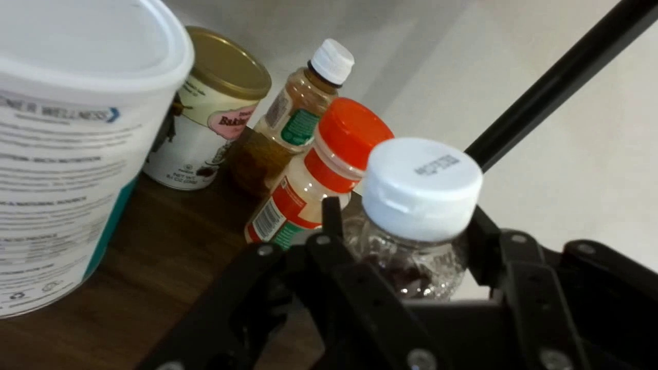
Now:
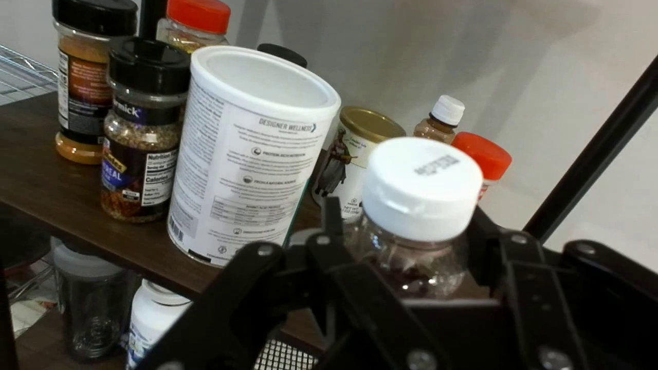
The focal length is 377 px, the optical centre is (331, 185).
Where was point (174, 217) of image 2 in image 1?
out of view
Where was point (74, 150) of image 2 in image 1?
out of view
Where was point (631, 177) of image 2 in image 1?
[512, 166]
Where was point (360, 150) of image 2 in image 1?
[197, 99]
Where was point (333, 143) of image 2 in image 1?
hidden
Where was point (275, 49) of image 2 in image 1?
out of view
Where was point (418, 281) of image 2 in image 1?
moved
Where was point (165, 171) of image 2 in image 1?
out of view
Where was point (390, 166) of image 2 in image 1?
moved
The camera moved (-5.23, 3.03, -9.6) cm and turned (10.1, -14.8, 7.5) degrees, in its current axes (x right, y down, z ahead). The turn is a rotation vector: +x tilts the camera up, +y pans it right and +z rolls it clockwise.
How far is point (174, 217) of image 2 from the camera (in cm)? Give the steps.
Match in image 1: out of view, so can't triangulate
Depth by eye: about 28.6 cm
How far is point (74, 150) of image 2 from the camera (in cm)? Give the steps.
Match in image 1: out of view, so can't triangulate
Depth by eye: about 32.5 cm
